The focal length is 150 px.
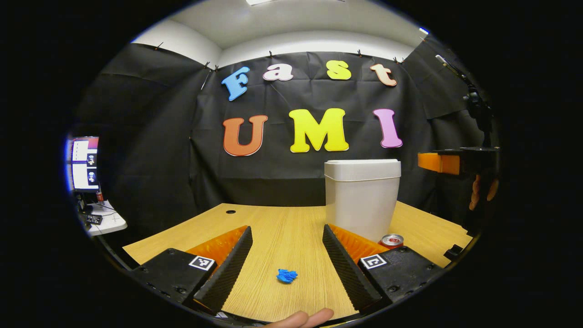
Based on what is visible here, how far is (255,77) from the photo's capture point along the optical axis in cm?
82.4

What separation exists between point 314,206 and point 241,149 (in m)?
0.55

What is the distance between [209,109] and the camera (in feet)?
2.65

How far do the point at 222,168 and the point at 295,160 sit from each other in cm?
43.6

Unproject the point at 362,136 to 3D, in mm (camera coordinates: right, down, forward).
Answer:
(431, -207, 766)

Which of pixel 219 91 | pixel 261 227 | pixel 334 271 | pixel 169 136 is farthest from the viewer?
pixel 219 91

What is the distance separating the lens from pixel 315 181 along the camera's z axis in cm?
74.3

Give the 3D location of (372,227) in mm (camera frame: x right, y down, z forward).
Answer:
(204, 166, 286)

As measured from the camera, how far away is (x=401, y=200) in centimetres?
68.9

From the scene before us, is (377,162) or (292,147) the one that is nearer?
(377,162)

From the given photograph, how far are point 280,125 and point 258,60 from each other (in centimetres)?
68.8

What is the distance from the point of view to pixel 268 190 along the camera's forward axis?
2.551ft

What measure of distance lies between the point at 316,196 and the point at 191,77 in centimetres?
129.0

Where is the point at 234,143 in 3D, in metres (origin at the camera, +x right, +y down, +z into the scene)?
(-0.322, -0.161, 0.809)

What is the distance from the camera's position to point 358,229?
289mm

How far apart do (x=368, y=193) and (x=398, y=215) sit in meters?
0.40

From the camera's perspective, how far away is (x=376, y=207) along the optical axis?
28.1 centimetres

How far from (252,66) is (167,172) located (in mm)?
1014

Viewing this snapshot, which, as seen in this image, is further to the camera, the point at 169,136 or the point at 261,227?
the point at 169,136

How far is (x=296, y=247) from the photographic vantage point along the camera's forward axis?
0.36m

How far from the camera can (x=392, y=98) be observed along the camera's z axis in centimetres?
69.1

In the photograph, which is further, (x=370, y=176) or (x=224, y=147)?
(x=224, y=147)

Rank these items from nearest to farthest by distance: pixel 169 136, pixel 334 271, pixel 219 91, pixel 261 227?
pixel 334 271
pixel 261 227
pixel 169 136
pixel 219 91
